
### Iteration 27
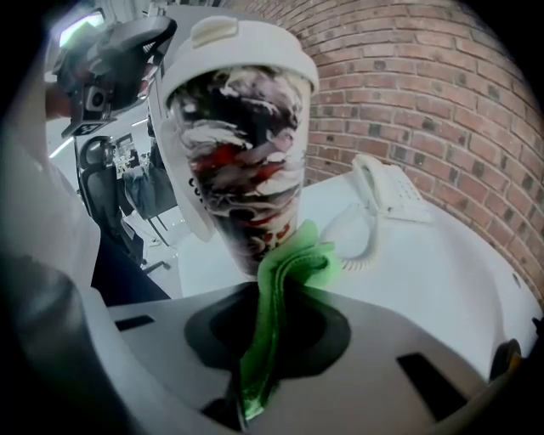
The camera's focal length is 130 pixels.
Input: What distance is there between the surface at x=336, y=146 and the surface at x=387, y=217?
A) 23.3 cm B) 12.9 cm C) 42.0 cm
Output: C

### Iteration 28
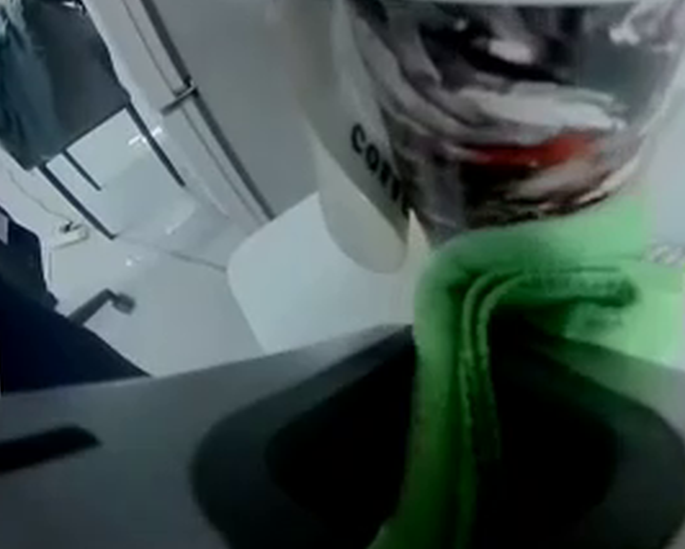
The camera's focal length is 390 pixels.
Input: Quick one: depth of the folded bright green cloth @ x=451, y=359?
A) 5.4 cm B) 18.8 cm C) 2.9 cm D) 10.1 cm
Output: D

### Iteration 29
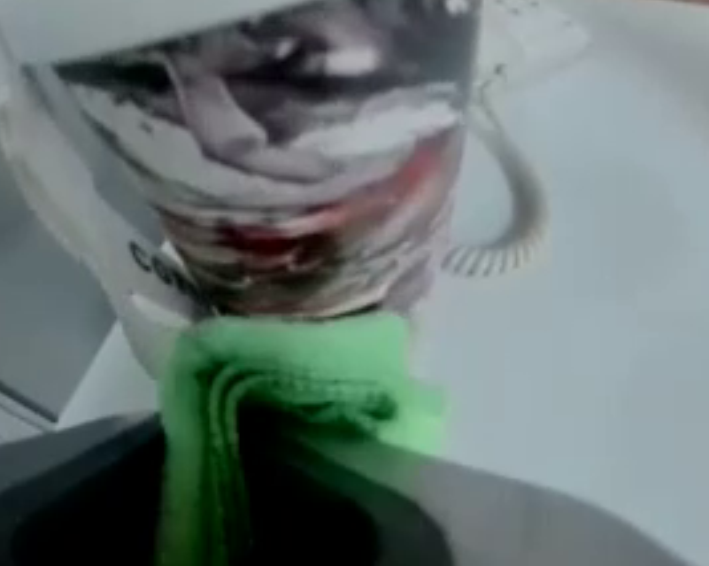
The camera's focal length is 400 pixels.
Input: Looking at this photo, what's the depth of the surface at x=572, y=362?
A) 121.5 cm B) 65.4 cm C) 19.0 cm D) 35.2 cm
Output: C
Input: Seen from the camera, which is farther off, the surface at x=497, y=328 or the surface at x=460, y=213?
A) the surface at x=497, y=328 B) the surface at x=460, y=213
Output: B
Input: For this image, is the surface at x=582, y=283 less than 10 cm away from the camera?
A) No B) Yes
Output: A
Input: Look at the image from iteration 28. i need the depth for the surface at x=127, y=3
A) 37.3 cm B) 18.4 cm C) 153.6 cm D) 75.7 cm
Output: A
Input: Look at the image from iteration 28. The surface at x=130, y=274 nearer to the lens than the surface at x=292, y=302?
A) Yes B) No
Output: B
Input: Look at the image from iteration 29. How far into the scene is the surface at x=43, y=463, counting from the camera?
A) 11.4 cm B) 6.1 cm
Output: B
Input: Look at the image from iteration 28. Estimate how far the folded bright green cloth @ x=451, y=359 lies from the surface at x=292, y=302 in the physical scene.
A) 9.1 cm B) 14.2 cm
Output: B
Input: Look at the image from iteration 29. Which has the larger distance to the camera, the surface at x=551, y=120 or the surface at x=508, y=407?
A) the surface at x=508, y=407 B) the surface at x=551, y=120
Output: B
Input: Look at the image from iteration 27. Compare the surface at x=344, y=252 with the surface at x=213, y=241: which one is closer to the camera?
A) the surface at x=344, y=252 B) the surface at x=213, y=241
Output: A
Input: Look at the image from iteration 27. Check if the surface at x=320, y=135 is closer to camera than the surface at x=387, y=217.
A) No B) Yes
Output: A
